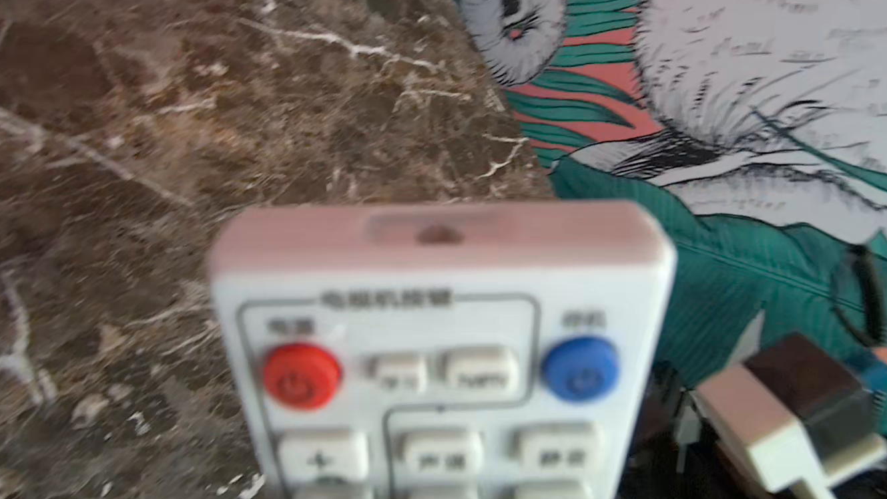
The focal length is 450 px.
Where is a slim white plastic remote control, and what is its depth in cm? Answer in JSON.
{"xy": [439, 341], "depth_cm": 5.3}
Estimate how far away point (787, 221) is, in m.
0.598
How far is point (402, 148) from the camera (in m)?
0.505
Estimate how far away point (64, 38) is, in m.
0.312
